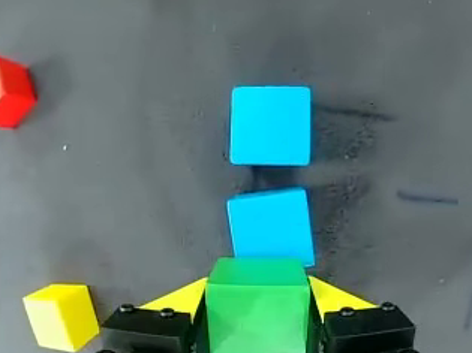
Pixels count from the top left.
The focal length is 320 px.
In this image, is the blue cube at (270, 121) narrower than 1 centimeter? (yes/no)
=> No.
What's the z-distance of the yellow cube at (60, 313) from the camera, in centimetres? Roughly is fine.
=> 12 centimeters from the camera.
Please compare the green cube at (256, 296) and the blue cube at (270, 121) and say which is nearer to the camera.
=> Closer: the green cube
